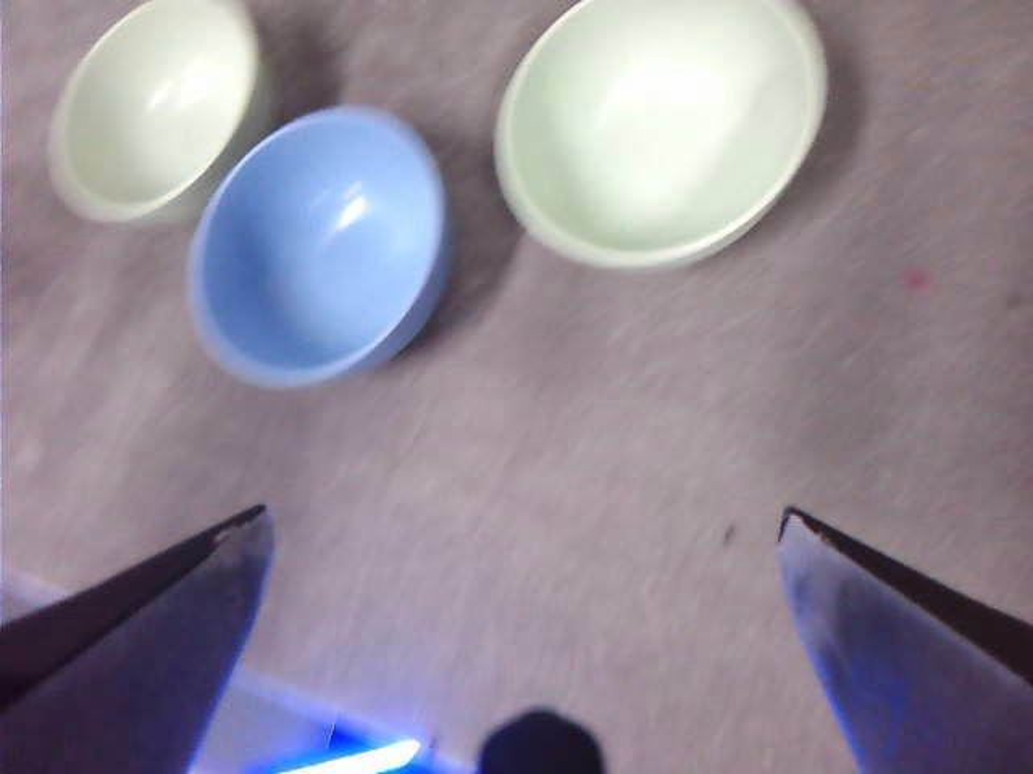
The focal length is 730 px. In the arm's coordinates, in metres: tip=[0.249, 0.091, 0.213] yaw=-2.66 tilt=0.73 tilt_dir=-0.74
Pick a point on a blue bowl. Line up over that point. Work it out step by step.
Blue bowl: at (317, 244)
Spot straight below the gripper: (659, 578)
Error right in the picture ≈ -0.182 m
Error up in the picture ≈ 0.183 m
Picture right, in the arm's axes = (cos(yaw), sin(yaw)) = (cos(-2.66), sin(-2.66)) = (-0.886, -0.463)
Picture up, in the arm's axes = (-sin(yaw), cos(yaw)) = (0.463, -0.886)
Move = error right * picture right + error up * picture up = -0.182 * (-0.886, -0.463) + 0.183 * (0.463, -0.886) = (0.246, -0.078) m
New position = tip + move = (0.249, 0.091) + (0.246, -0.078) = (0.495, 0.013) m
Distance to move = sqrt(0.246^2 + (-0.078)^2) = 0.258 m
Lined up before the move (within 0.02 m)? 0.258 >= 0.02, so no
